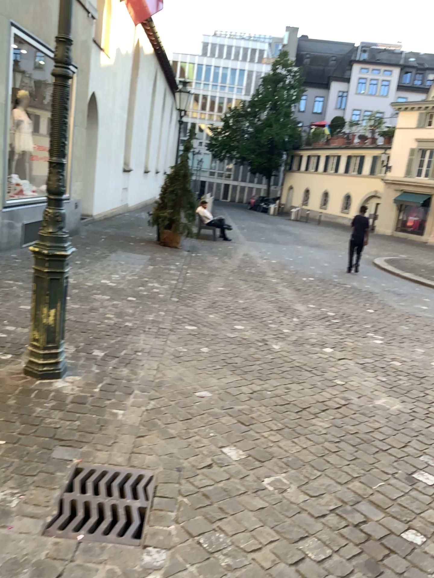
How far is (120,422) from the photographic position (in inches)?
105

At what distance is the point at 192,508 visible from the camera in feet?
6.60

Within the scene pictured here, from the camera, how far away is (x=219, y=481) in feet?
7.35

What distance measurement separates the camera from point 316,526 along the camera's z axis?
2.02 meters

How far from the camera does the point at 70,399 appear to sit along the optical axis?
283 cm

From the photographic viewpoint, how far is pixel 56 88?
286 cm

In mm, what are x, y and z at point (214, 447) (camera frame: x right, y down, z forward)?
(-8, 867, 2551)

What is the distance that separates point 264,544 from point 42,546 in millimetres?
810

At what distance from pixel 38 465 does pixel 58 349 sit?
1.36 meters

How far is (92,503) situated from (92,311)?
2978mm

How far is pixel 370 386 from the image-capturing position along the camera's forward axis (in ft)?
12.6

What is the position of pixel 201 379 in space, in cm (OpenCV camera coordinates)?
(-11, 70, 349)

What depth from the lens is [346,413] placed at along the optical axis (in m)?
3.24

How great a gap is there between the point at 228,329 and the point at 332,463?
2440mm

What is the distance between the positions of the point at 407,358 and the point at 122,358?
2.79m

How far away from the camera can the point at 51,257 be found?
117 inches

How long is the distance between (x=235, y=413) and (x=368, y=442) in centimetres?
81

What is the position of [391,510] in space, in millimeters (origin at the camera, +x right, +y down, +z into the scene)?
(802, 1045, 2221)
